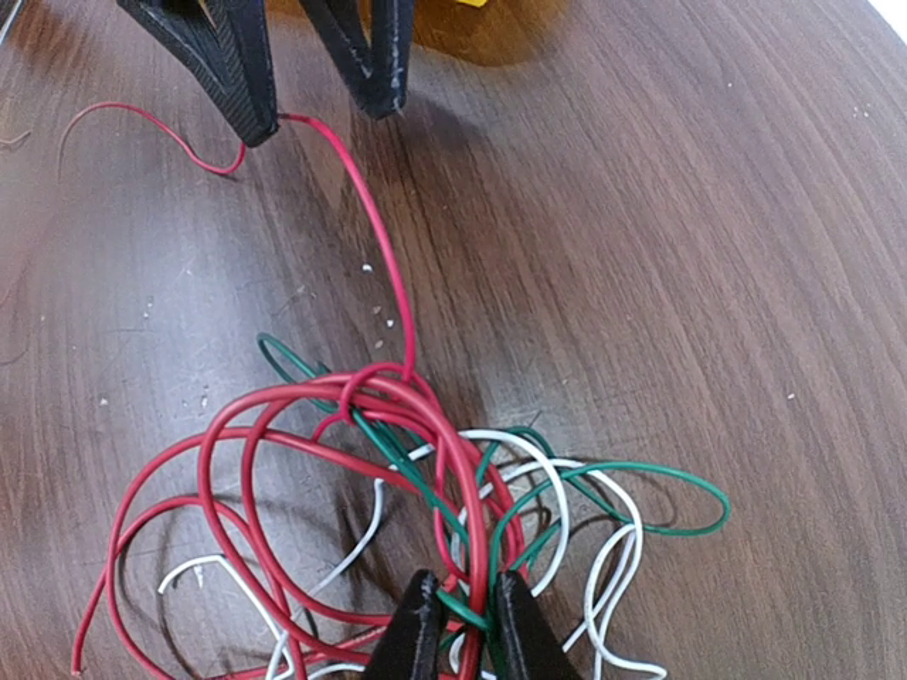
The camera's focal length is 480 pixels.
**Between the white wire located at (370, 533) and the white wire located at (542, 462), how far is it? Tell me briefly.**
approx 5.8 centimetres

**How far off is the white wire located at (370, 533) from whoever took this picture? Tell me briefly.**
The camera is 14.1 centimetres from the white wire located at (370, 533).

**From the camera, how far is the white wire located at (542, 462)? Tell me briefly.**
It's roughly 13.2 centimetres from the lens.

